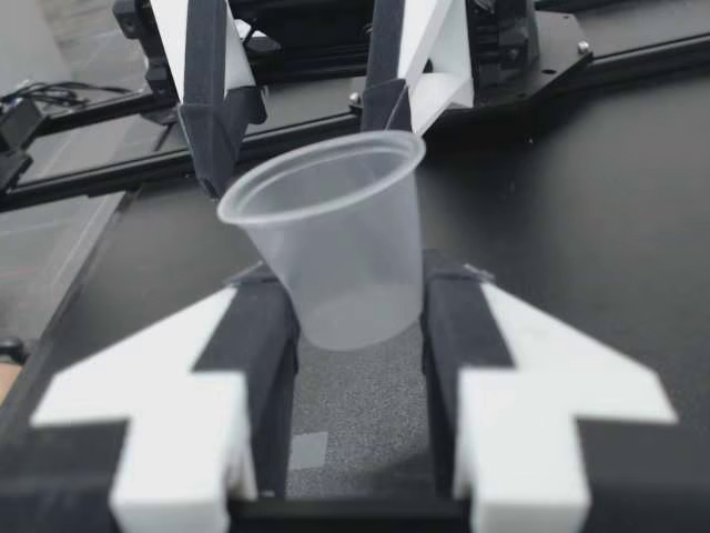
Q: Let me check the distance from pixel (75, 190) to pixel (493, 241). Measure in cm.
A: I get 43.7 cm.
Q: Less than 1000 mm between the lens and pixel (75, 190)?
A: Yes
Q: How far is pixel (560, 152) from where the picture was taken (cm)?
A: The depth is 50.7 cm.
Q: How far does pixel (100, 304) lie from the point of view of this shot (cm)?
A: The camera is 51.3 cm from pixel (100, 304).
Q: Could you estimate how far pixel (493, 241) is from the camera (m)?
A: I'd estimate 0.446 m.
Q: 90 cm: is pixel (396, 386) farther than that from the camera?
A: No
